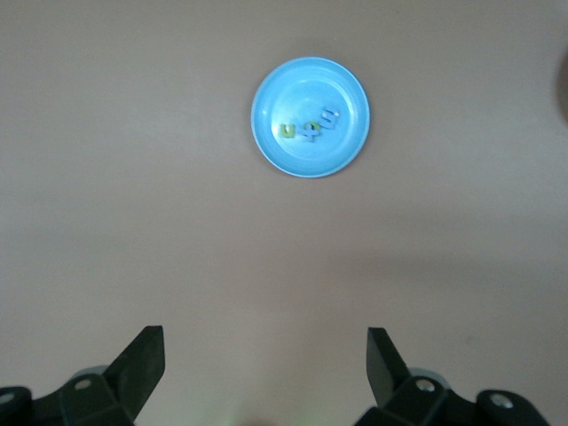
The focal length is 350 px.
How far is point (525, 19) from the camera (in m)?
0.562
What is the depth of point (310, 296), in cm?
65.7
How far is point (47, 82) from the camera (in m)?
0.632
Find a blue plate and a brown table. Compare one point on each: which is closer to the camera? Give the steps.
Blue plate: at (343, 84), depth: about 58.3 cm
Brown table: at (133, 221), depth: about 66.0 cm
Compare the depths: 58.3 < 66.0
Closer to the camera: blue plate
